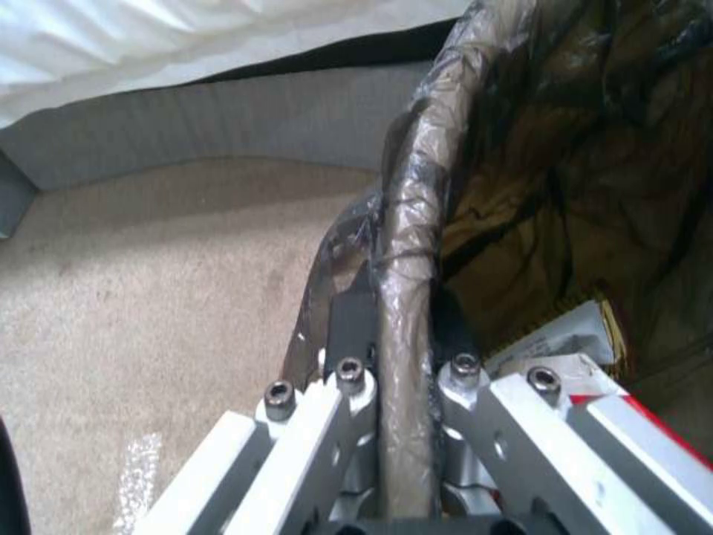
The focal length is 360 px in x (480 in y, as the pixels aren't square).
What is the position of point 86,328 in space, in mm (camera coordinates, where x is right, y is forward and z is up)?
(-451, 602, -72)

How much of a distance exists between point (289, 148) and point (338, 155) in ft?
0.324

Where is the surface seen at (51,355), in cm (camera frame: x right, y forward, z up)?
(-49.4, 58.3, -10.2)

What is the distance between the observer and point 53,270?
0.660 metres

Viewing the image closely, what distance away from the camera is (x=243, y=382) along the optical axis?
54.8cm

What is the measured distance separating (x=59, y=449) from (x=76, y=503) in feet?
0.239

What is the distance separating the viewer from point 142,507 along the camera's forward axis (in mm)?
478

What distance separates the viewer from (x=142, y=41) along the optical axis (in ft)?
1.485

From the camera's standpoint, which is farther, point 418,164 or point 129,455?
point 129,455

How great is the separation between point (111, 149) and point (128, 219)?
111mm

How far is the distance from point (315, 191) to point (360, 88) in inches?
7.12

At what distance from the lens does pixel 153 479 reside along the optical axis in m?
0.493

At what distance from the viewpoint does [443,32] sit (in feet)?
1.692

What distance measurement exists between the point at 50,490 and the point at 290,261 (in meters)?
0.411

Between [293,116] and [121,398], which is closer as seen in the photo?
[121,398]

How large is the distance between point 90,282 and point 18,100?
242 millimetres

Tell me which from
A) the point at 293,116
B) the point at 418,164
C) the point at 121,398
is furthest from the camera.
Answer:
the point at 293,116

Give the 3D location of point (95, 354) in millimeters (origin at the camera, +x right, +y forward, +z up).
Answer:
(-420, 580, -101)

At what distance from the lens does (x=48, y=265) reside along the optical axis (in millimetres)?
666

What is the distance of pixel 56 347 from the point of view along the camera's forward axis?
0.589 m

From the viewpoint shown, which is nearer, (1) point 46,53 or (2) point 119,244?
(1) point 46,53

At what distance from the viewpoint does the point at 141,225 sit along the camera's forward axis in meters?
0.696

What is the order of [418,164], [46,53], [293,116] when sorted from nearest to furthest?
[418,164]
[46,53]
[293,116]
